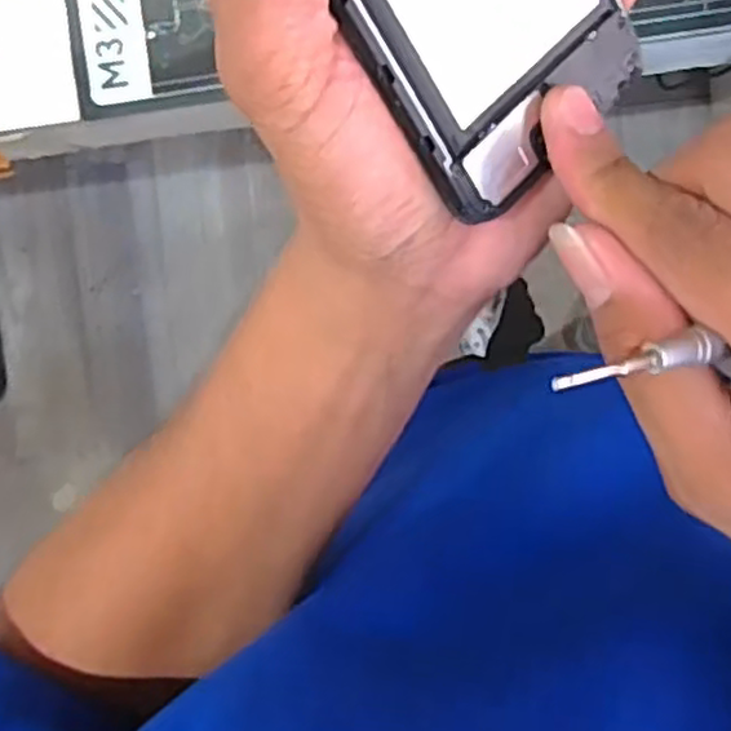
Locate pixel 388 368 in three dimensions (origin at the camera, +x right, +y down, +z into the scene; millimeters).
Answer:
(8, -1, 242)

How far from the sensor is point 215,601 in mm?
297

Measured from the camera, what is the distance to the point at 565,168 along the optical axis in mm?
197

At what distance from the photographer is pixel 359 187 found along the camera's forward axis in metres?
0.183

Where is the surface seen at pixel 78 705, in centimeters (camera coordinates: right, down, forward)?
(-8.5, 10.1, 28.8)

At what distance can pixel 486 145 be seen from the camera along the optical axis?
19.5 centimetres

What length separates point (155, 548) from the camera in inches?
11.10

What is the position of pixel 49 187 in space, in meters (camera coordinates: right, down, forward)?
(-0.510, -0.306, 1.448)

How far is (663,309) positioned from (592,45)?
0.239 feet

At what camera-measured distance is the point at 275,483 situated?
0.876 ft

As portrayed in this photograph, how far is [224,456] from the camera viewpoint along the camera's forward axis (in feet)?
0.856

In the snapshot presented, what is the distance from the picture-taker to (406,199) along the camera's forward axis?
190 millimetres

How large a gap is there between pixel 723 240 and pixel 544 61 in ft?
0.204

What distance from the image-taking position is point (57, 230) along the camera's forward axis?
147.5 centimetres
